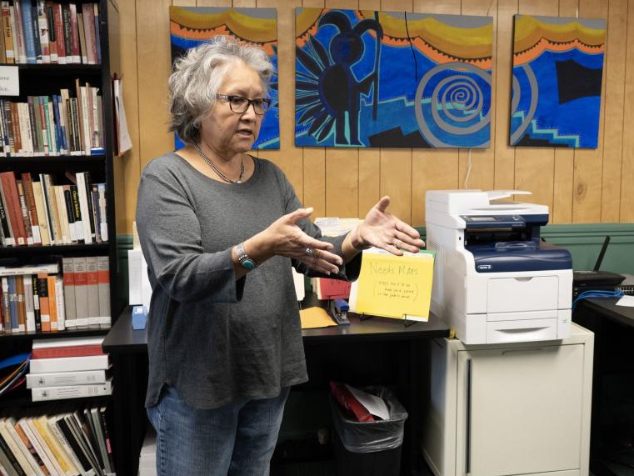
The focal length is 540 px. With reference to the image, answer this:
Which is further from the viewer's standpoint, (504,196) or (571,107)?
(571,107)

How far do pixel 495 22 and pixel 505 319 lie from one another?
1456 mm

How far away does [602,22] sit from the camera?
8.74 ft

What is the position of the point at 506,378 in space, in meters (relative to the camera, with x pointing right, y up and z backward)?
(0.76, -0.56, -2.18)

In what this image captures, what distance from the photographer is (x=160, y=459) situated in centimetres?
132

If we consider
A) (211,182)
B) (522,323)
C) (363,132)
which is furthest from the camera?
(363,132)

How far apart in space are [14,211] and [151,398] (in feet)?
4.06

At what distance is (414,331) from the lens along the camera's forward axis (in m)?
1.97

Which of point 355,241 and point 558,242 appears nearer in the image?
point 355,241

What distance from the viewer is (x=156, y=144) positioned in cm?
241

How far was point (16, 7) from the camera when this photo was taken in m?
2.01

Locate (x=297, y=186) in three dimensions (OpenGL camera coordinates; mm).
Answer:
(-96, 245, -2540)

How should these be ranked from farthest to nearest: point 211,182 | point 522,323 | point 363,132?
point 363,132 → point 522,323 → point 211,182

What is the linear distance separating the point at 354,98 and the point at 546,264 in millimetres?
1118

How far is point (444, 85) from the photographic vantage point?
8.43ft

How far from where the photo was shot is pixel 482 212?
217 cm

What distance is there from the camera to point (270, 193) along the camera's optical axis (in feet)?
4.47

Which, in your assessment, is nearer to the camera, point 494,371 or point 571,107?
point 494,371

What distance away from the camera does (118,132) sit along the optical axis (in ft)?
7.20

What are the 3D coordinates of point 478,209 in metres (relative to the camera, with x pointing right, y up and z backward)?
(0.66, 0.12, -2.20)

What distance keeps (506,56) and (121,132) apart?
1845 millimetres

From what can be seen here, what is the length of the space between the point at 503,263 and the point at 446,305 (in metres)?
0.33

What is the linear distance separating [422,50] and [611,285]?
1.37 m
